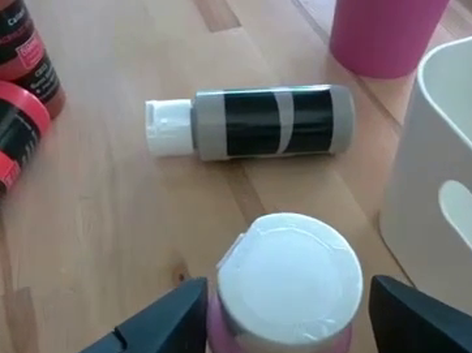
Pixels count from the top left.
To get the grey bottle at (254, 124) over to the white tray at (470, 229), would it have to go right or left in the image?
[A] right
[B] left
A
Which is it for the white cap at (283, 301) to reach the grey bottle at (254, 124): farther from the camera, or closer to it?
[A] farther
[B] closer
A
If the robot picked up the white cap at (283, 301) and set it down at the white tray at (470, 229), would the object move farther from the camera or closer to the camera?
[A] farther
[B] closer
A
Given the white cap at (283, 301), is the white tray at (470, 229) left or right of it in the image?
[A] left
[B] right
B
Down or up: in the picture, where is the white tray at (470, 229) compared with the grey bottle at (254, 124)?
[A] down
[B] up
A
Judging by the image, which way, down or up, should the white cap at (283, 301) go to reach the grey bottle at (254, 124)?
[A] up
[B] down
A
